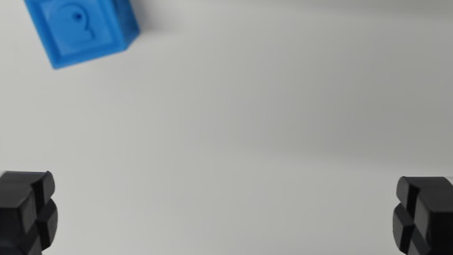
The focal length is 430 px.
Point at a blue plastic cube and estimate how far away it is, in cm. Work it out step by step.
Pixel: (84, 18)
Endpoints: (38, 32), (131, 6)
Span in the image = √((131 - 38)² + (32 - 6)²) = 97 px
Real span ≈ 7.0 cm
Distance from the camera = focal length × real span / span in the image = 430 × 7.0 / 97 = 31.0 cm
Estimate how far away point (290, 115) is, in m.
0.364
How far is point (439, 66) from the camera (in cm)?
35.1
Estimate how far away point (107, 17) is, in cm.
29.3
